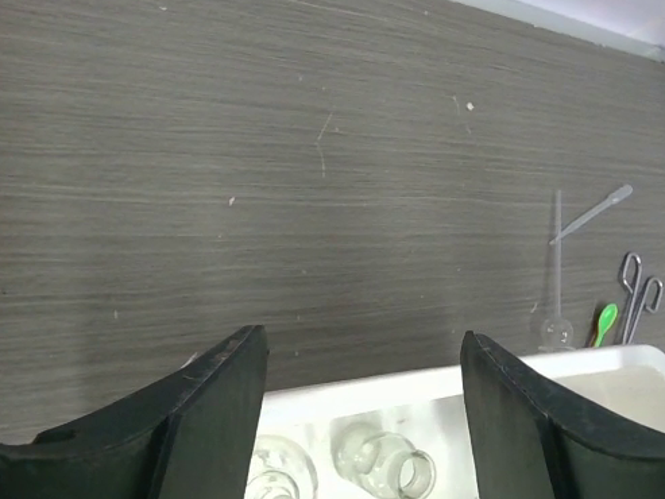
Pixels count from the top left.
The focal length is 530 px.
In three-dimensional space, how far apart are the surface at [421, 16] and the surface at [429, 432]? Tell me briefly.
About 38.3 centimeters apart.

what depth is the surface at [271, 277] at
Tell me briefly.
About 40.3 centimeters from the camera.

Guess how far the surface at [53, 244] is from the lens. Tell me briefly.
Roughly 34.4 centimeters.

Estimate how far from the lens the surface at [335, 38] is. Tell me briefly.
Estimated at 45.8 centimeters.

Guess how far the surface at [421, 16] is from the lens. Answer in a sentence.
That's 50.5 centimeters.

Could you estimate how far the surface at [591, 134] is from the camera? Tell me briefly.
About 59.5 centimeters.

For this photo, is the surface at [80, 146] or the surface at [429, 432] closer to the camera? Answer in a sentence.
The surface at [80, 146] is in front.

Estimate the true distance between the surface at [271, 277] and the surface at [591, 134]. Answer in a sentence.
It comes to 42.3 centimeters.

